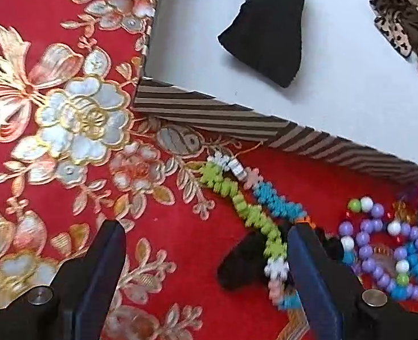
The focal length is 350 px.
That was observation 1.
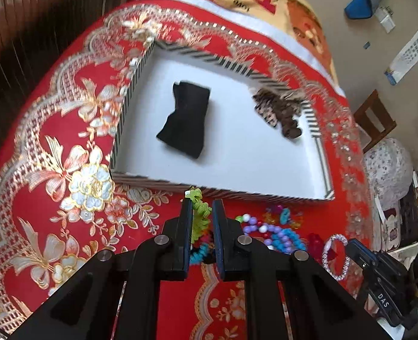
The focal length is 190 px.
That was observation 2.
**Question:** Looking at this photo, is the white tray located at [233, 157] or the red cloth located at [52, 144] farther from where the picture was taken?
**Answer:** The white tray

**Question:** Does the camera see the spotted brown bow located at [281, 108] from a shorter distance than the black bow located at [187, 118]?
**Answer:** No

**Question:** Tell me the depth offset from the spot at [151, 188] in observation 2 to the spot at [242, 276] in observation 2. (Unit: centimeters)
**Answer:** -12.6 cm

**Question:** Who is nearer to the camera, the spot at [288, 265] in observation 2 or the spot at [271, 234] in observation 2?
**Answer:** The spot at [288, 265] in observation 2

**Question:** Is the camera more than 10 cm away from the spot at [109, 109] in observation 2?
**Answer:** Yes

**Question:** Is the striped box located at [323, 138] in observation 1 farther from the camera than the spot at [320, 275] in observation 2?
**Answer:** Yes

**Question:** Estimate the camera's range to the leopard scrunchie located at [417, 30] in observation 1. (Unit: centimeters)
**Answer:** 28.4 cm

